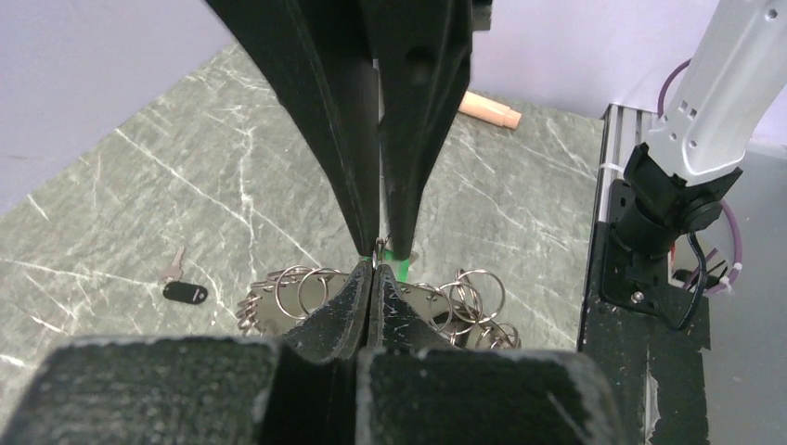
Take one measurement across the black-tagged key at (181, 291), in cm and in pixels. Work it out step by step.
Actual size ≈ 4.8 cm
Endpoints: (164, 289), (206, 296)
Size in the image = √((206 - 164)² + (296 - 289)²) = 43 px
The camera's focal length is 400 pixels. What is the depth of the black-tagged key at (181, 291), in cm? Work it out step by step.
Depth = focal length × actual size / size in the image = 400 × 4.8 / 43 = 44.7 cm
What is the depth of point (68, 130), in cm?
55.5
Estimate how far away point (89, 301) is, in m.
0.435
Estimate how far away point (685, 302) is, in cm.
43.7
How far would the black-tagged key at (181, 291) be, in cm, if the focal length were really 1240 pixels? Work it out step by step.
Depth = focal length × actual size / size in the image = 1240 × 4.8 / 43 = 138.4 cm
